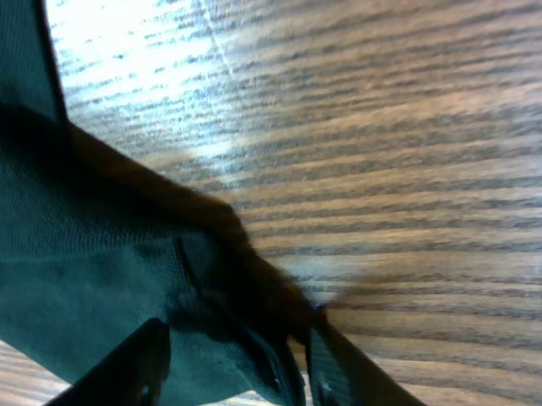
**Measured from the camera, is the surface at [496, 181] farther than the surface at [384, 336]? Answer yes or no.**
no

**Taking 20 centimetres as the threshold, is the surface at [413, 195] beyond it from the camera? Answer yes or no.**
no

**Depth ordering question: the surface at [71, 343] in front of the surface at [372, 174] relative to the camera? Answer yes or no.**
no

